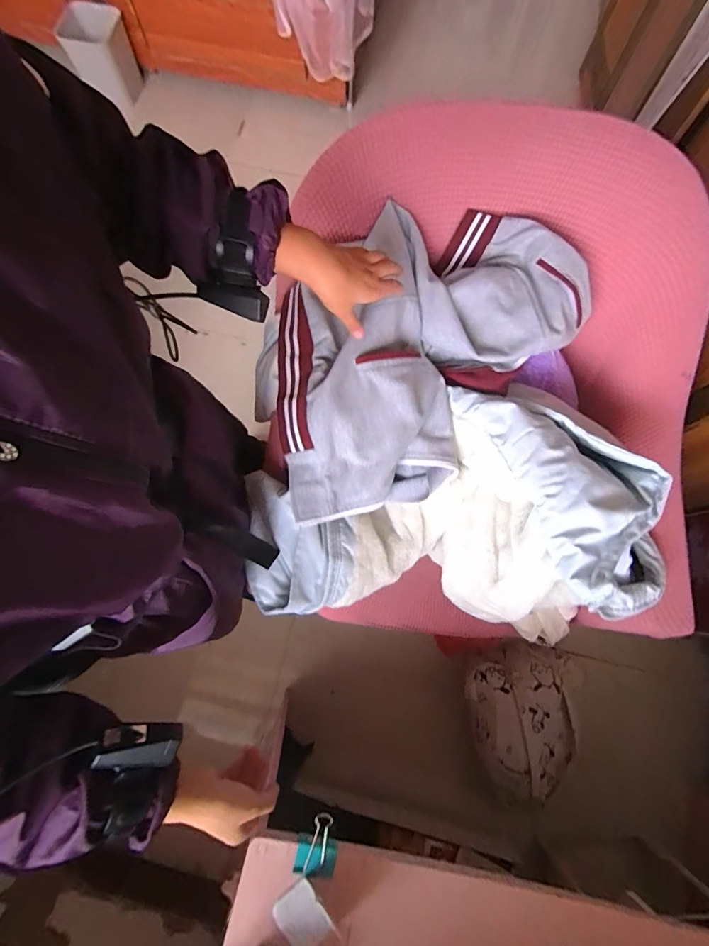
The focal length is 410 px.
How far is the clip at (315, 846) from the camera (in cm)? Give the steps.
Edges: (323, 811), (311, 878)
True span ≈ 8.7 cm
Span in the image = √((323 − 311)² + (878 − 811)²) = 68 px
Distance = focal length × true span / span in the image = 410 × 8.7 / 68 = 52.5 cm
